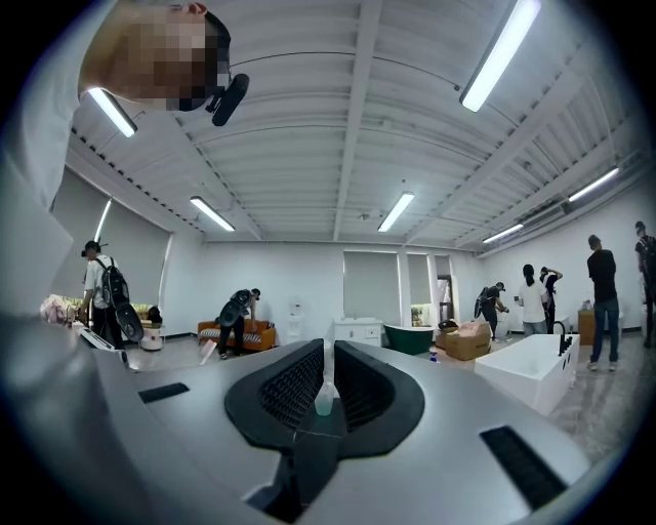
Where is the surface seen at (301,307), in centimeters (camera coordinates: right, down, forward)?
(-65.3, 102.2, 349.4)

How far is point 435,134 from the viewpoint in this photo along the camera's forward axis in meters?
1.194

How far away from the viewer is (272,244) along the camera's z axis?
3.776 m

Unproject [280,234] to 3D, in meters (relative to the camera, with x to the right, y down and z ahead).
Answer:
(-1.215, -0.712, 3.654)

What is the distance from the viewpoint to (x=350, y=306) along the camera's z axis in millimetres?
3642

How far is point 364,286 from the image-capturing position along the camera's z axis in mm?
3781

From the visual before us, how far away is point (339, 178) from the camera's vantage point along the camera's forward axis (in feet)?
6.656

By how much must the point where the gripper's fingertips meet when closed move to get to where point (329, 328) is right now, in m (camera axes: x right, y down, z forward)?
(-0.001, 1.465, 3.320)

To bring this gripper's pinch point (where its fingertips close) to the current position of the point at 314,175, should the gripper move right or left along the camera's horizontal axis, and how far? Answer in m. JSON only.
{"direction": "left", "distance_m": 0.212}

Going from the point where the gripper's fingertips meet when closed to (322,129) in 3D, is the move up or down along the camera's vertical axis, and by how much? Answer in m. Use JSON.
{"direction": "up", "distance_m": 1.442}

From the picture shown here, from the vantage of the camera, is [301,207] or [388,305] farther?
[388,305]

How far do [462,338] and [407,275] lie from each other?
2043mm

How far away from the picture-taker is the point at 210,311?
3.286 m

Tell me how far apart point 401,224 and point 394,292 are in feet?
5.734

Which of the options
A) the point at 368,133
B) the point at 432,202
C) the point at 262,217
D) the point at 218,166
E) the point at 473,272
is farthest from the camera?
the point at 473,272

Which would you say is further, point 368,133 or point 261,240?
point 261,240

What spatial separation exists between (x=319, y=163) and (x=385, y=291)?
3254 millimetres

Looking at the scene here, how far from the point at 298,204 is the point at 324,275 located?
69.79 inches

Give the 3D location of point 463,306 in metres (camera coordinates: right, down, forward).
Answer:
(3.946, 1.262, 3.628)

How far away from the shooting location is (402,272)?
388.7 centimetres

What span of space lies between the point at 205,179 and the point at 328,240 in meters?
2.714

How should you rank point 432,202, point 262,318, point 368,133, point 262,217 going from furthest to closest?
point 262,318
point 262,217
point 432,202
point 368,133

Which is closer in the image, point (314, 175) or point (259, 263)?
point (314, 175)

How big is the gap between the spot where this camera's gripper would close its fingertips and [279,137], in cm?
199.8

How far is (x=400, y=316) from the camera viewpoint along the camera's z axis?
367.5 centimetres

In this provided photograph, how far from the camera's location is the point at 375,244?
13.171ft

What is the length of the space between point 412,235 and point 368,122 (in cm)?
286.6
